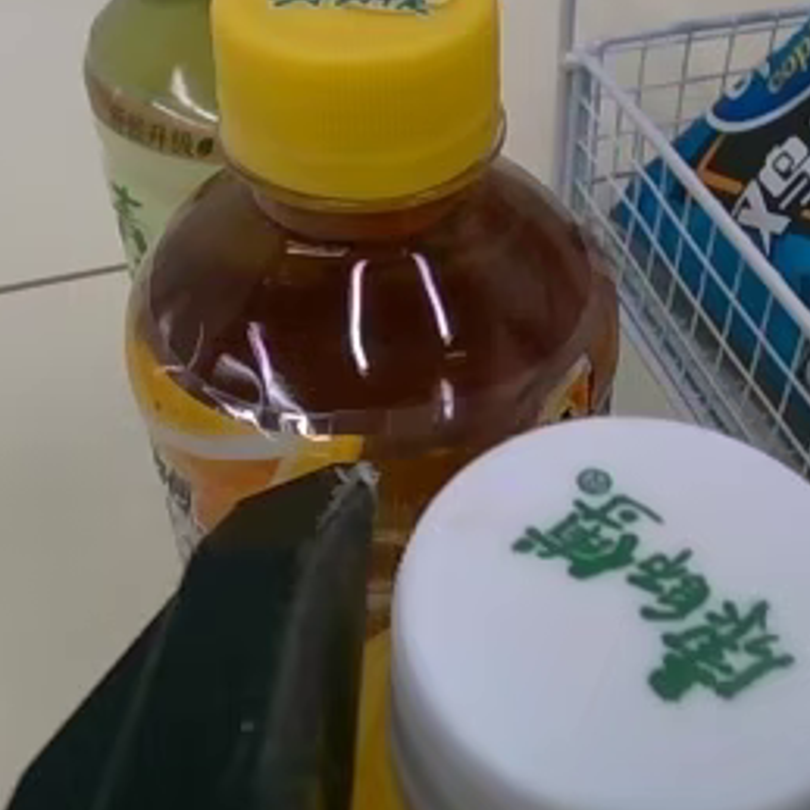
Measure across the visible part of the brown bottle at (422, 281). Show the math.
Physical size: about 5.4 cm
Endpoints: (183, 216), (615, 334)
Size in the image = sqrt((615 - 183)^2 + (334 - 216)^2) = 448 px
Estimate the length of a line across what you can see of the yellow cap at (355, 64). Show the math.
Physical size: about 2.8 cm
Endpoints: (217, 64), (498, 64)
Size in the image = 498 - 217 = 281 px
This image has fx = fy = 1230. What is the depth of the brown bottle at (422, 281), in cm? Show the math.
Depth = focal length * physical size / size in the image = 1230 * 5.4 / 448 = 14.8 cm
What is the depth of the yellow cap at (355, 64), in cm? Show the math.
Depth = focal length * physical size / size in the image = 1230 * 2.8 / 281 = 12.3 cm
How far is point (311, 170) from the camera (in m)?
0.123
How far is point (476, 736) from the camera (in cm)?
7.3
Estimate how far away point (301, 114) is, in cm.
11.8
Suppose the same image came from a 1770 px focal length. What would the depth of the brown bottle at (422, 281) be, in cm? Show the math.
Depth = focal length * physical size / size in the image = 1770 * 5.4 / 448 = 21.3 cm
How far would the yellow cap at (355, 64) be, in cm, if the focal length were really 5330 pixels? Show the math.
Depth = focal length * physical size / size in the image = 5330 * 2.8 / 281 = 53.1 cm
